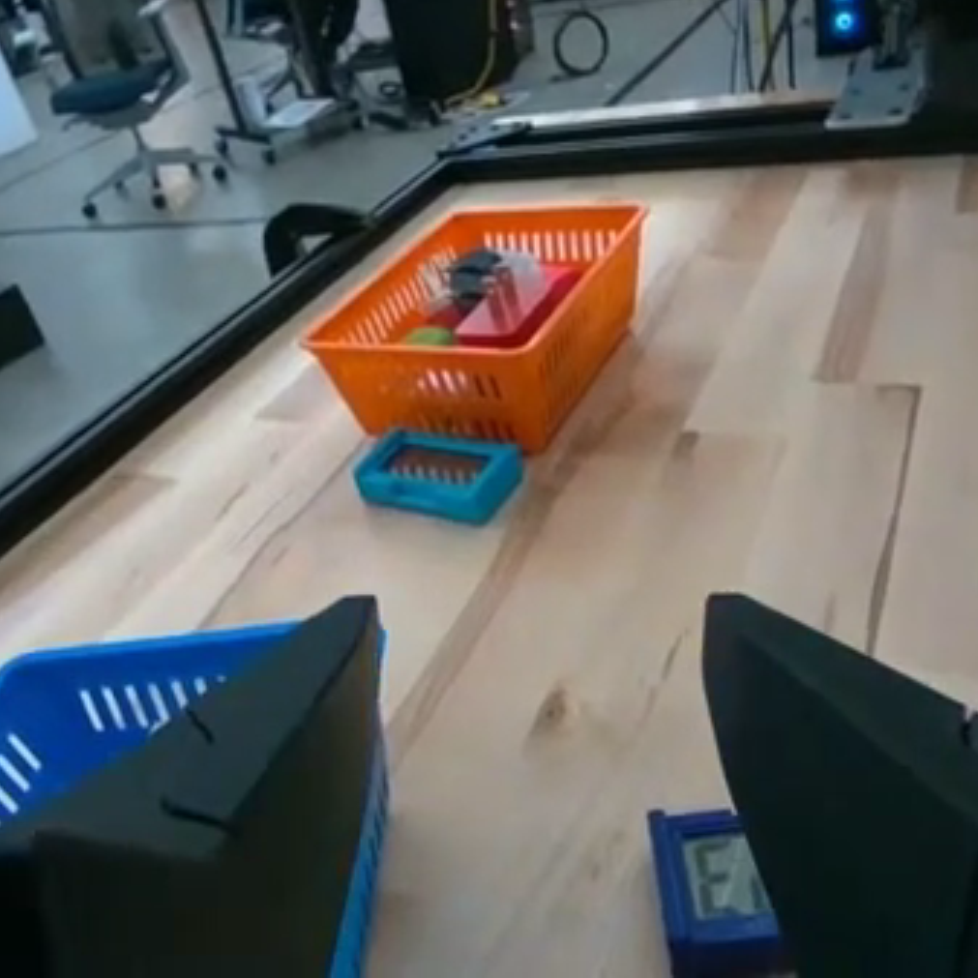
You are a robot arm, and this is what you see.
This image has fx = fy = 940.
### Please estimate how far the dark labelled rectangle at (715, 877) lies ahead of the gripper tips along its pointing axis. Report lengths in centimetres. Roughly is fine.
7

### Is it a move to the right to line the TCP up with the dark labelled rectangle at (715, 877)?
Yes.

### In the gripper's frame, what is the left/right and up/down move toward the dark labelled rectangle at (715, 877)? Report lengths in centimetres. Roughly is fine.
right by 5; down by 11

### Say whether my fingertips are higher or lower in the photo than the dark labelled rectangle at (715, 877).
Higher.

